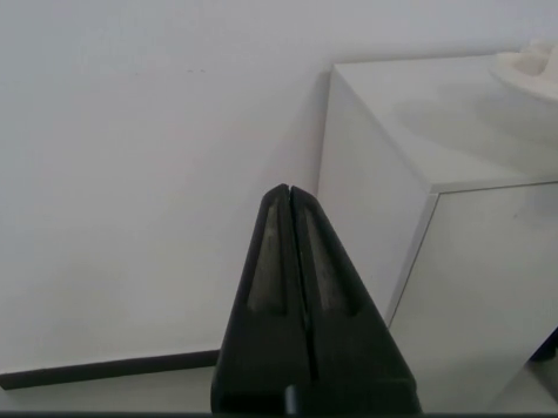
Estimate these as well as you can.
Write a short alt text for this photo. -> A dark gripper points toward a plain white wall beside a white box-shaped unit.
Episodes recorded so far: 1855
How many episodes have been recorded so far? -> 1855 episodes
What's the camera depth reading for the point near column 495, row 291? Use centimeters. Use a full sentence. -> In this image, the depth of the point near column 495, row 291 is roughly 44.1 cm.
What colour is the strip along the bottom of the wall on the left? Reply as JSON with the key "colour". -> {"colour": "black"}
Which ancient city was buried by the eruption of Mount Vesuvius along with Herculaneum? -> Pompeii was buried along with Herculaneum when Mount Vesuvius erupted in AD 79.
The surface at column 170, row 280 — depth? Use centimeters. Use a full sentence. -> The surface at column 170, row 280 is at a depth of 71.3 cm.
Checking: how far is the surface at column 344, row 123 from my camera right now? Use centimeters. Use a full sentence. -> The surface at column 344, row 123 appears at a camera distance of 47.7 cm.
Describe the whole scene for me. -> A dark, tapered gripper rises from the bottom of the view in front of a plain pale wall. To the right stands a white box-shaped unit with a flat top, and a white rounded object rests on it, partly cut off by the edge of the photo. A dark strip runs along the base of the wall on the left.
